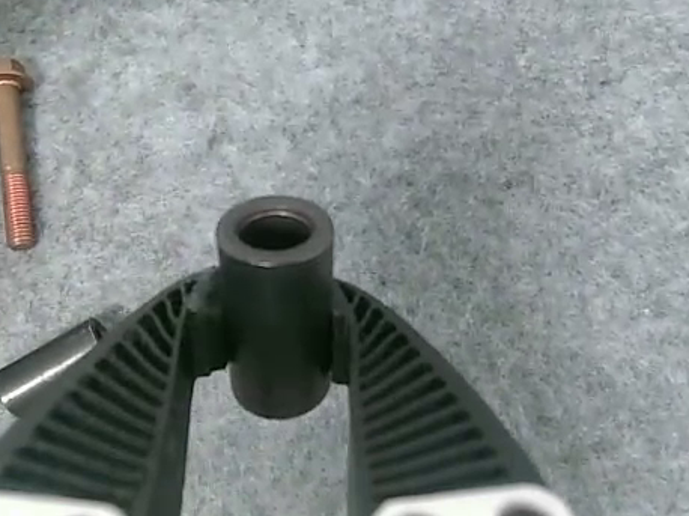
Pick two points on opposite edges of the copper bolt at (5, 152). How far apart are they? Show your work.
Actual span ≈ 7.2 cm
Edges: (2, 57), (8, 244)
Span in the image = √((8 - 2)² + (244 - 57)²) = 187 px
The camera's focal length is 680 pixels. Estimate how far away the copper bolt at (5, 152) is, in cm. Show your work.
Distance = focal length × actual span / span in the image = 680 × 7.2 / 187 = 26.2 cm
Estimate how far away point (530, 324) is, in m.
0.22
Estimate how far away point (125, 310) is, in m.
0.24
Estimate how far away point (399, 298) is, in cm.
23.0
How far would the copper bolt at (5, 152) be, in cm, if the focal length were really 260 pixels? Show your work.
Distance = focal length × actual span / span in the image = 260 × 7.2 / 187 = 10.0 cm
